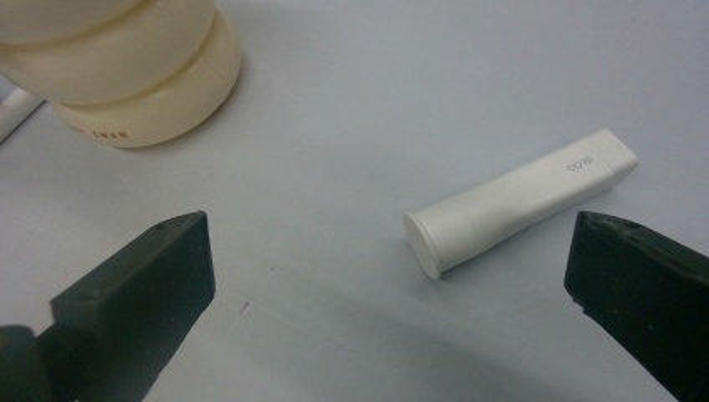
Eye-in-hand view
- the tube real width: 0.02 m.
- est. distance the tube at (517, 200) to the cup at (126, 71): 0.16 m.
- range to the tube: 0.13 m.
